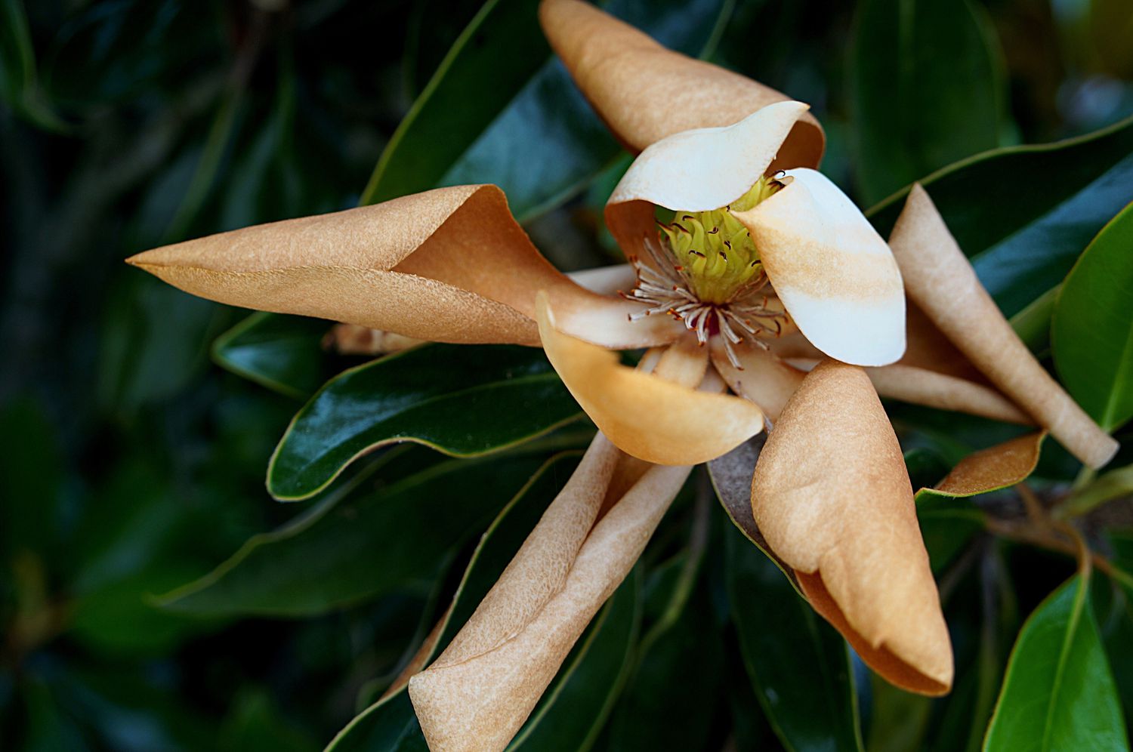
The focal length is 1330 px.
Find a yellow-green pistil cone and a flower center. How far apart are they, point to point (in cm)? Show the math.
Yellow-green pistil cone: pixel (717, 246), depth: about 21.1 cm
Flower center: pixel (711, 274), depth: about 21.4 cm
Gap in the image plane: about 0.4 cm
Depth gap = 21.4 - 21.1 = 0.3 cm
Distance = sqrt(gap in the image plane^2 + depth gap^2) = sqrt(0.4^2 + 0.3^2) = 0.5 cm
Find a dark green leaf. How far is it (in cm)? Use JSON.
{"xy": [362, 541], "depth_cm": 28.1}
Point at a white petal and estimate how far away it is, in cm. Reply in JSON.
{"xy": [831, 271], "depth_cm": 18.2}
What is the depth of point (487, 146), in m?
0.267
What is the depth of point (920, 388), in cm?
21.6
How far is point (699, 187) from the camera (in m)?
0.181
